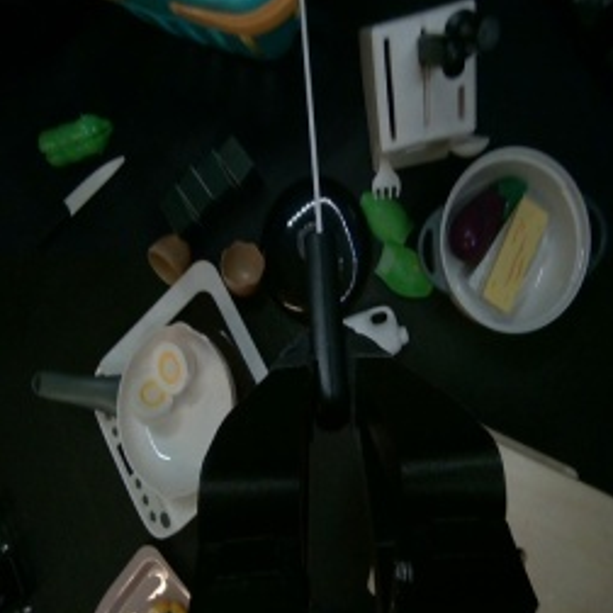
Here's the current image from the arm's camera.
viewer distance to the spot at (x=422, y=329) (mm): 369
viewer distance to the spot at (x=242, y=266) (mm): 383
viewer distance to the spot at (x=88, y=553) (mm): 412
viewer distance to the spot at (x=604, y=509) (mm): 270
